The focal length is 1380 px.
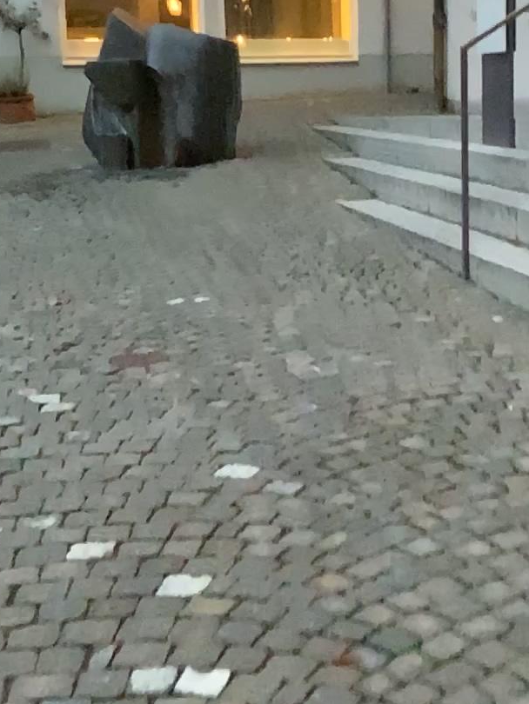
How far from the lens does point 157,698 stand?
2.62m

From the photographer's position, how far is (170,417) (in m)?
4.29

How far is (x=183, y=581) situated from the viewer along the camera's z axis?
10.3ft

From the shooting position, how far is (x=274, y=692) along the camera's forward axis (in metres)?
2.62

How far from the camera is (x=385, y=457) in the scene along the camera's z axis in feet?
12.6
